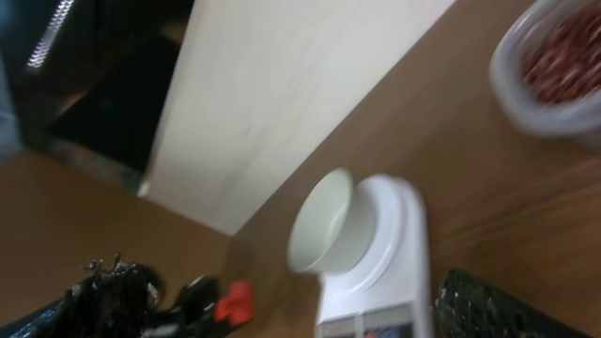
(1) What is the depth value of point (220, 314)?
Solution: 45.1 cm
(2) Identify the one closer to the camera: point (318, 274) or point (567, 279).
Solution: point (567, 279)
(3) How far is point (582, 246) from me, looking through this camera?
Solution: 18.6 cm
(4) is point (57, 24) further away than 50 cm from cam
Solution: yep
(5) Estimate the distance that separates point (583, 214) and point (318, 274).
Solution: 32.7 cm
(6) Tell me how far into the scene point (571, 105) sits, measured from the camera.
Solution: 15.5 cm
